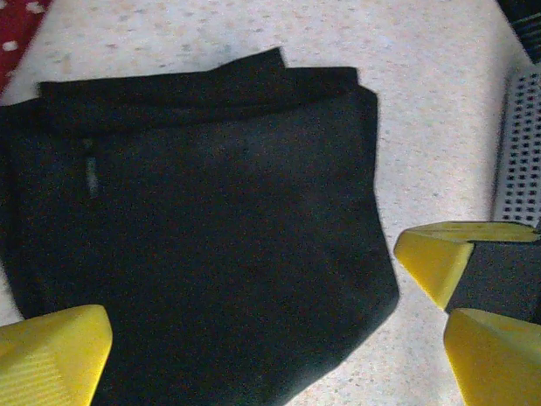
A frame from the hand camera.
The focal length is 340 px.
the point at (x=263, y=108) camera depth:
7.4 inches
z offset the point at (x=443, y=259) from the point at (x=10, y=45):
1.1 inches
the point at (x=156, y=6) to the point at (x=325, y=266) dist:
7.0 inches
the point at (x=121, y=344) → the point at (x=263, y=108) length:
5.4 inches
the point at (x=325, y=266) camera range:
8.7 inches
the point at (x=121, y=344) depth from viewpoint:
6.1 inches
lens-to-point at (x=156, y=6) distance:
6.9 inches
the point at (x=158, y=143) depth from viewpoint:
6.1 inches
